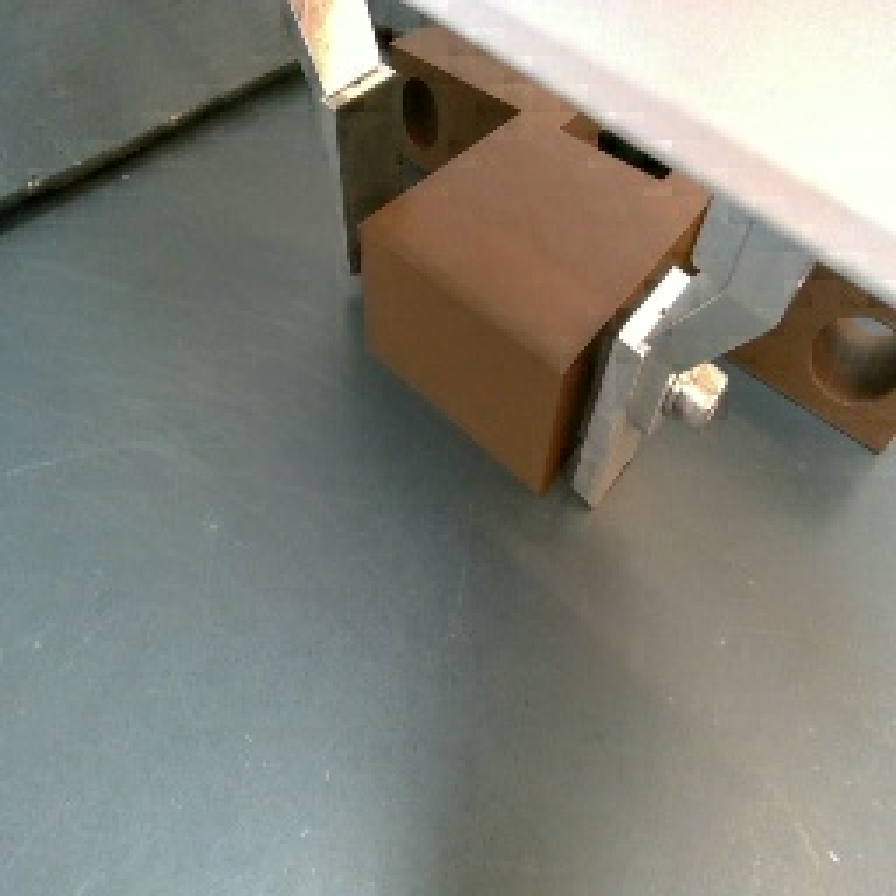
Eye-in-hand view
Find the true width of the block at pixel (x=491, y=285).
I'd say 5.8 centimeters.
